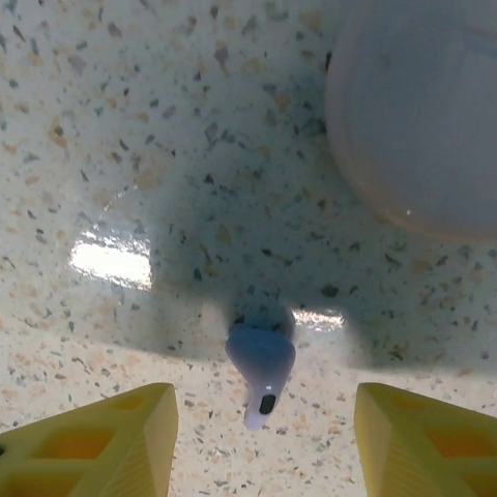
1. Suppose the robot wants the pale round case at x=465, y=114 dead centre in its view. Should it rotate the camera right or left?
Right.
2. If air were blown at the pale round case at x=465, y=114 from the outside inward toward the photo's middle, which way would the pale round case at x=465, y=114 be pushed, left or right?
Left.
